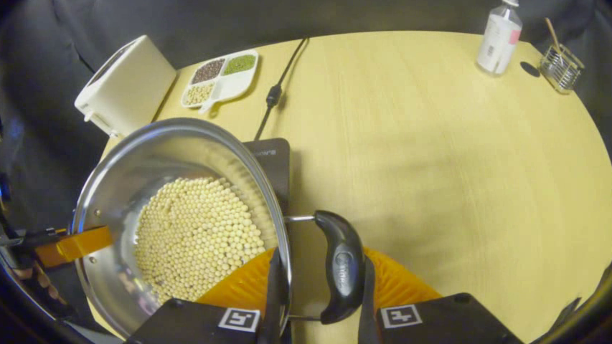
Depth comparison of the yellow table at (442,163) and the surface at (217,7): the farther is the surface at (217,7).
Straight-line distance, the surface at (394,9) to the yellow table at (442,163): 37.2 cm.
The surface at (394,9) lies at roughly 33.2 cm from the camera.
Relative to the camera, the surface at (191,67) sits at a depth of 45.3 cm.
Looking at the surface at (366,208) and the surface at (298,79), the camera sits closer to the surface at (366,208).
The vector from the surface at (217,7) to the surface at (366,208) has a length of 49.2 cm.
